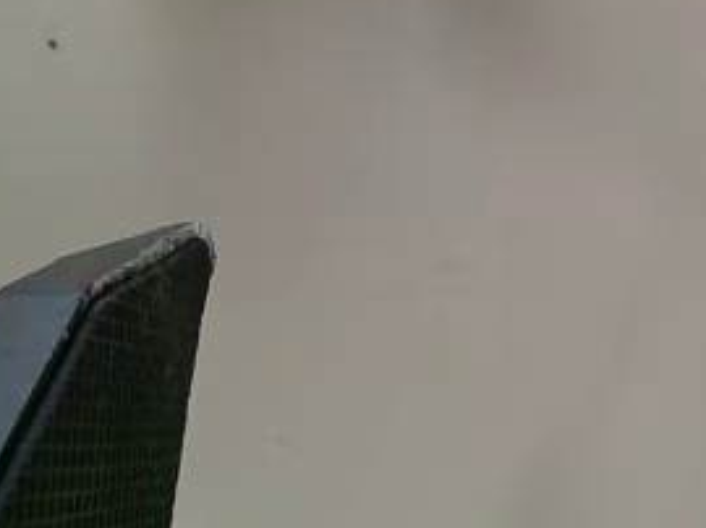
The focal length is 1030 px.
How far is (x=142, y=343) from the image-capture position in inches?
3.32

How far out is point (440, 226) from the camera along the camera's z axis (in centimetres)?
18.2

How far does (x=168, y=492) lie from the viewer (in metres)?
0.09

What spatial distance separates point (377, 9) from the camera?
7.80 inches

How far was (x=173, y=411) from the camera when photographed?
0.09 m

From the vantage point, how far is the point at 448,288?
0.584 ft

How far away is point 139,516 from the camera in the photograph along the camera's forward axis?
0.274 ft

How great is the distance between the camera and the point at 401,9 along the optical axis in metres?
0.20
